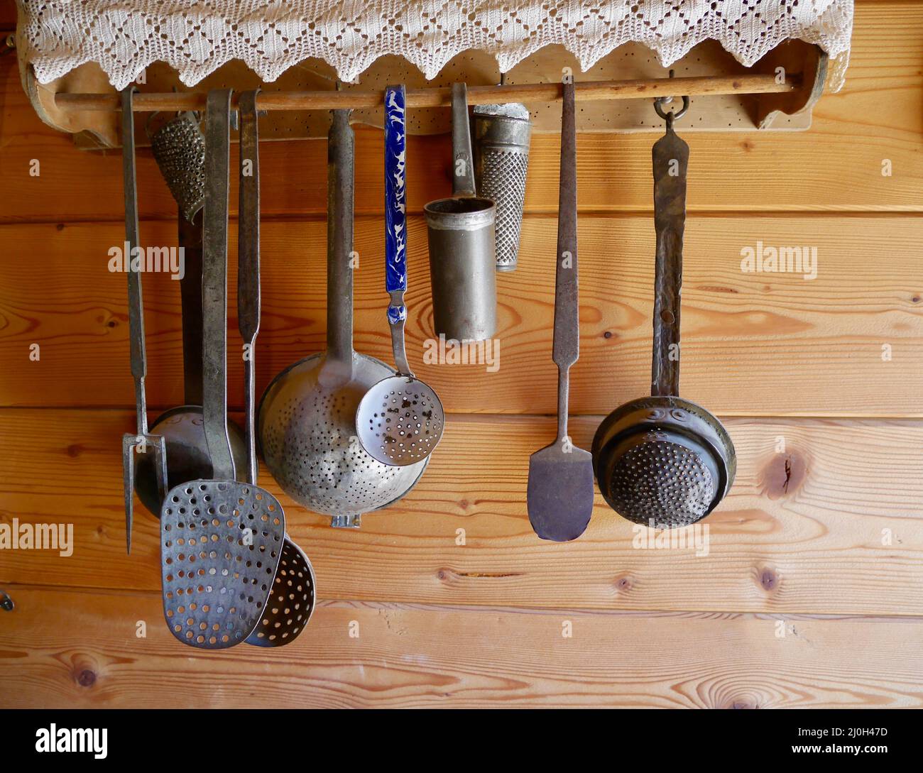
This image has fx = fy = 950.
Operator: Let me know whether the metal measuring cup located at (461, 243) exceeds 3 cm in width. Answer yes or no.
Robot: Yes
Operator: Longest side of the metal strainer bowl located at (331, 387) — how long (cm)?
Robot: 35.1 cm
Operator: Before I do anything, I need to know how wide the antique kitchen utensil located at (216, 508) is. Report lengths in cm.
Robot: 8.3 cm
